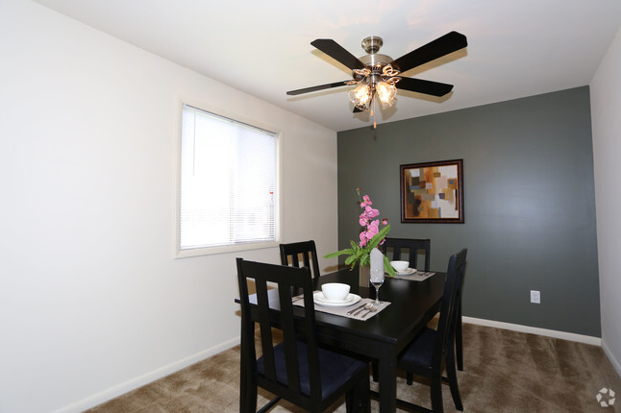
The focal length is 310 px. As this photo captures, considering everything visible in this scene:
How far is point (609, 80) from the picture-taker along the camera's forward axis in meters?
2.44

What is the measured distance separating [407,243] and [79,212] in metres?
2.52

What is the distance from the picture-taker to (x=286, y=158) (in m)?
3.75

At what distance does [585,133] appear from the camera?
3.08 metres

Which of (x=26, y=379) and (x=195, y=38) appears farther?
(x=195, y=38)

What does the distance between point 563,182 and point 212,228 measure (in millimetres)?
3490

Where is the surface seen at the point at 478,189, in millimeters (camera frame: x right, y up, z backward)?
(1925, 194, -3607)

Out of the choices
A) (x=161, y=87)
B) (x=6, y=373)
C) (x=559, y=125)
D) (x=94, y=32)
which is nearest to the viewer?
(x=6, y=373)

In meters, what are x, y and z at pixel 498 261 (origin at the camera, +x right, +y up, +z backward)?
(2.08, -0.61, -3.47)

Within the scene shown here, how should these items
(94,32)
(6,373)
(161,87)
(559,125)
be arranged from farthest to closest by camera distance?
1. (559,125)
2. (161,87)
3. (94,32)
4. (6,373)

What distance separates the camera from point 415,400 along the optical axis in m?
2.09

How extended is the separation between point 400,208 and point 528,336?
189 centimetres

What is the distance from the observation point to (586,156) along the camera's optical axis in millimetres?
3069

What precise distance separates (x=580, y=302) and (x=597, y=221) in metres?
0.80

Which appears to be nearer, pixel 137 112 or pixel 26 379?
pixel 26 379

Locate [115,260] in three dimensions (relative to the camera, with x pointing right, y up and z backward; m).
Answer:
(-1.37, -0.38, -2.21)

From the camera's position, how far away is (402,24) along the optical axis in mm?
2062

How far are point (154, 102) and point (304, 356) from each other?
7.10ft

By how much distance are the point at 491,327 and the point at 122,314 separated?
11.7ft

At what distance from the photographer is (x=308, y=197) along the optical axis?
4.09m

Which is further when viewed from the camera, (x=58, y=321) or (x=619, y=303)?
(x=619, y=303)

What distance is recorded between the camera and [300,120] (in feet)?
13.2

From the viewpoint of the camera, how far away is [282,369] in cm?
153
